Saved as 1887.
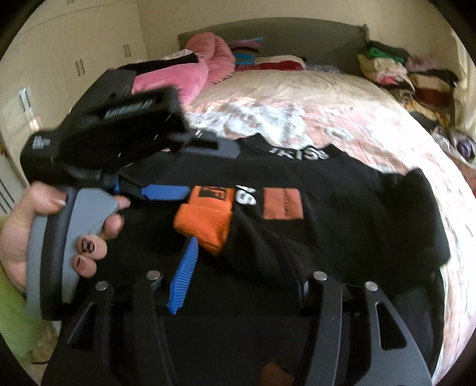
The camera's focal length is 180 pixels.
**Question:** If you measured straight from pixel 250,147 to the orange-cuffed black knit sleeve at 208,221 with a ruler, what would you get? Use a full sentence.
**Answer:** The direct distance between pixel 250,147 and the orange-cuffed black knit sleeve at 208,221 works out to 15.6 centimeters.

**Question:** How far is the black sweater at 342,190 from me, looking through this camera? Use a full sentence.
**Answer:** The camera's distance to the black sweater at 342,190 comes out to 19.9 centimeters.

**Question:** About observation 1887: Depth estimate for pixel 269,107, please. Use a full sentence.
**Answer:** The distance from the camera to pixel 269,107 is 47.1 centimeters.

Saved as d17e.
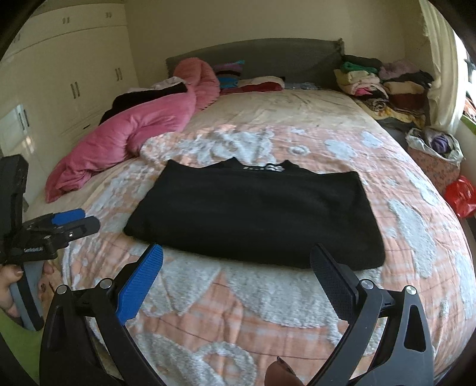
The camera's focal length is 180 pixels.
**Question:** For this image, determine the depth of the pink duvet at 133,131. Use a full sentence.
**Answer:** Along the camera's viewing axis, the pink duvet at 133,131 is 64.6 centimeters out.

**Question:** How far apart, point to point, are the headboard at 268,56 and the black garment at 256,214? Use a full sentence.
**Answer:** The 3D distance between the headboard at 268,56 and the black garment at 256,214 comes to 194.8 centimeters.

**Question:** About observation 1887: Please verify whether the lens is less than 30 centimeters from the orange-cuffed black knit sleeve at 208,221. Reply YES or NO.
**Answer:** YES.

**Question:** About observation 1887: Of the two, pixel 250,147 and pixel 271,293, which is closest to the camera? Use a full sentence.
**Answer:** Between pixel 250,147 and pixel 271,293, the one closer to the camera is pixel 271,293.

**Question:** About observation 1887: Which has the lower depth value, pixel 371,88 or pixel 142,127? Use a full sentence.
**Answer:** Of pixel 371,88 and pixel 142,127, the one in front from the camera's view is pixel 142,127.

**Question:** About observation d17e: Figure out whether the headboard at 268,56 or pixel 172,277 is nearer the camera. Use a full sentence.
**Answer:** In the depth comparison of pixel 172,277 and the headboard at 268,56, the closer one is pixel 172,277.

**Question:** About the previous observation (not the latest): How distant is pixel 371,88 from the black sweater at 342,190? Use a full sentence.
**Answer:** The distance of the black sweater at 342,190 from pixel 371,88 is about 108.6 centimeters.

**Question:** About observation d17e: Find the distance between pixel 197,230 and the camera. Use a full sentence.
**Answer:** From the lens, pixel 197,230 is about 25.3 centimeters away.

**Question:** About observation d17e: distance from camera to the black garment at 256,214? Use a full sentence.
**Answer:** The distance from the camera to the black garment at 256,214 is 27.0 centimeters.

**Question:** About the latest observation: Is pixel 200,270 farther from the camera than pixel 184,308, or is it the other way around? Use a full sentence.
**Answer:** Depth comparison of pixel 200,270 and pixel 184,308: the farther is pixel 200,270.

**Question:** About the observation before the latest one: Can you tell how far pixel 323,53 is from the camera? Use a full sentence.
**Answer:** The camera's distance to pixel 323,53 comes out to 120.1 centimeters.

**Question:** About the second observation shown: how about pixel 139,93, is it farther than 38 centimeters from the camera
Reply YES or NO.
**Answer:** YES.

